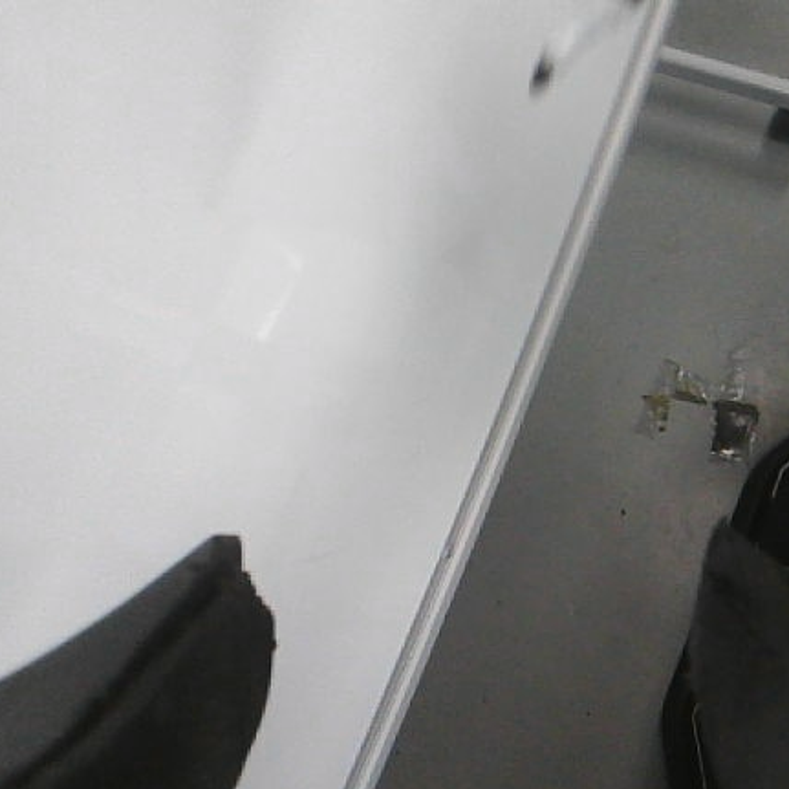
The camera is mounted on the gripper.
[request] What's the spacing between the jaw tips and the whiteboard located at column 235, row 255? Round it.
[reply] about 0.19 metres
